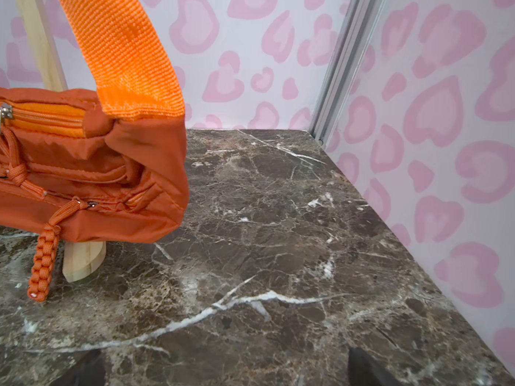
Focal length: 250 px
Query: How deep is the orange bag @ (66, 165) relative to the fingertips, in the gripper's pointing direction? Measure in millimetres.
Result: 98 mm
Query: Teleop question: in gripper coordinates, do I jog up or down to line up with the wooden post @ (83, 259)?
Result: Down
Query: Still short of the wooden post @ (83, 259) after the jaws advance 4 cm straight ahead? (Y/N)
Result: Y
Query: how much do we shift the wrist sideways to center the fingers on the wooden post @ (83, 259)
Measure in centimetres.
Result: 12 cm to the left
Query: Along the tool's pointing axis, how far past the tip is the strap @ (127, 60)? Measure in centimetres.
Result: 6 cm
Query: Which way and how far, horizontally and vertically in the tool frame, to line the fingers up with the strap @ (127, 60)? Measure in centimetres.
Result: 5 cm to the left / 9 cm up
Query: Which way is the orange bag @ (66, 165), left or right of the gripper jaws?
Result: Left
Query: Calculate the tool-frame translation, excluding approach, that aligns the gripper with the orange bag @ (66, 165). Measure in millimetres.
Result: 112 mm to the left / 37 mm up
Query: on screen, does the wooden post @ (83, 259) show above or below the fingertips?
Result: Above
